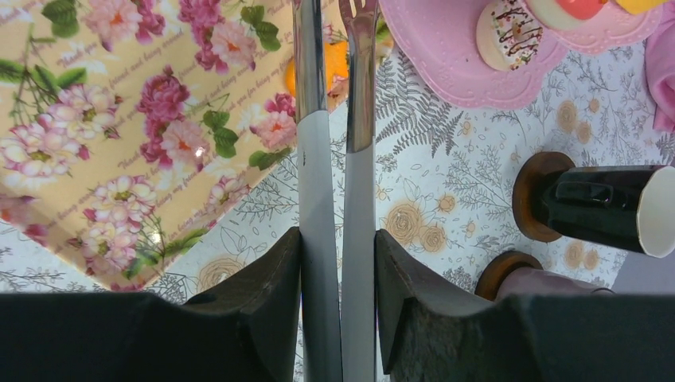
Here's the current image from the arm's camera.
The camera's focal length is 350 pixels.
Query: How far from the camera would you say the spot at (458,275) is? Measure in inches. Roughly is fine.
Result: About 15 in.
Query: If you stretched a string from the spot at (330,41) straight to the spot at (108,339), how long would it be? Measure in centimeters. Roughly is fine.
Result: About 29 cm.
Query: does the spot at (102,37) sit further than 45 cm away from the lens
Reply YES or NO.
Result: NO.
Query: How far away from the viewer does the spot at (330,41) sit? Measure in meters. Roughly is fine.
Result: About 0.28 m.
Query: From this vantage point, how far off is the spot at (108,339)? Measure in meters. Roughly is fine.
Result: About 0.03 m.
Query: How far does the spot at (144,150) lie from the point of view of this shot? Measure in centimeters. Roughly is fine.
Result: About 24 cm.
